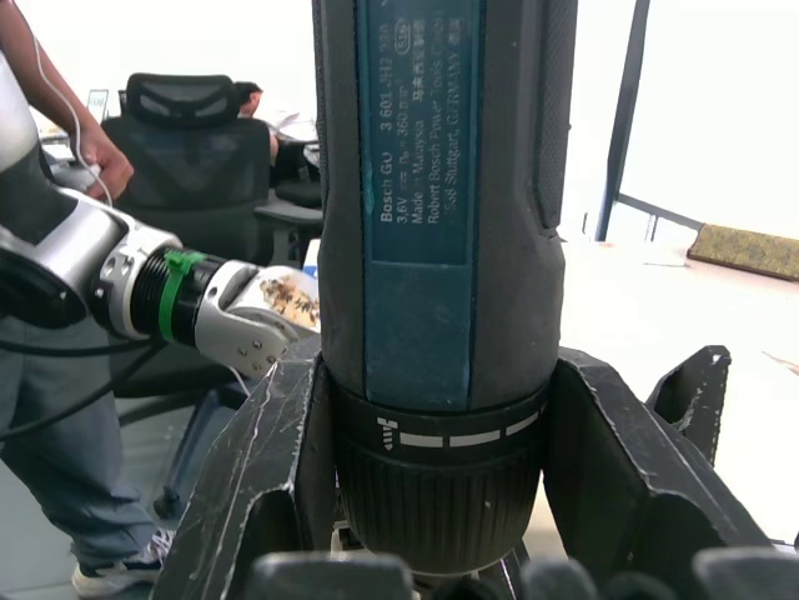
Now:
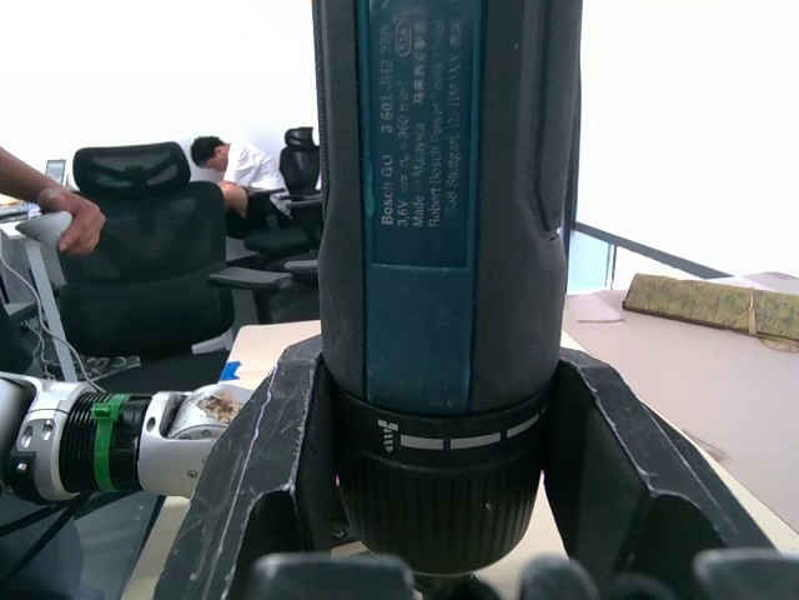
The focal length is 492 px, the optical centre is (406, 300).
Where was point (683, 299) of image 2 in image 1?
[752, 250]
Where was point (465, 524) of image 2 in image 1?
on the gripper
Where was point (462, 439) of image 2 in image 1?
moved
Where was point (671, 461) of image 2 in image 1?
on the gripper
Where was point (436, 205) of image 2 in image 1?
moved
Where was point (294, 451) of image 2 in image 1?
on the gripper
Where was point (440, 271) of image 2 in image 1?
moved
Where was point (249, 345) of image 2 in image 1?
hidden
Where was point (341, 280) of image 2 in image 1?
on the gripper
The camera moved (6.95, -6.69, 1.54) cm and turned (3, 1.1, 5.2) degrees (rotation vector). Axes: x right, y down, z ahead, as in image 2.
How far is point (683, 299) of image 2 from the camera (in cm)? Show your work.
Same point in image 1: (752, 250)
Lens distortion: small
Without the rotation = (752, 250) rotated by (-3, -1.1, -5.2) degrees = (732, 246)
Disparity in y = 246 - 299 = -53 px
Pixels from centre = 246 - 300 = -54 px
Depth = (focal length * move down - pixels from centre * move ahead) / disparity = (492 * (-6.69) - (-54) * 1.54) / (-53) = (-3291.48 - (-83.16)) / (-53) = -3208.32 / (-53) = 60.5 cm
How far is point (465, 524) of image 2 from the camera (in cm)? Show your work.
Same point in image 1: it moves with the camera, so can't triangulate
Depth ≈ 7.7 cm
